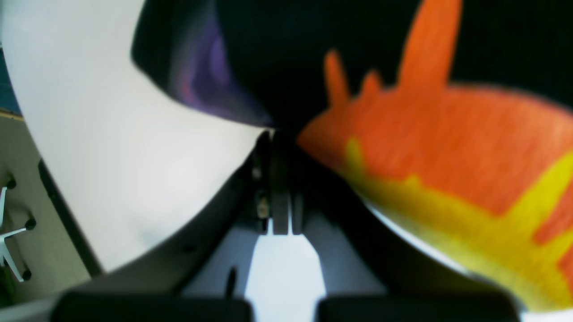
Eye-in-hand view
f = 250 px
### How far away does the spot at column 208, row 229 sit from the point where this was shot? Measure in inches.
2.5

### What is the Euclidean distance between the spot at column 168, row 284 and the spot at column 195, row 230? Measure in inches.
0.7

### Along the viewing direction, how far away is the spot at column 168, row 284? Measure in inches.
1.8

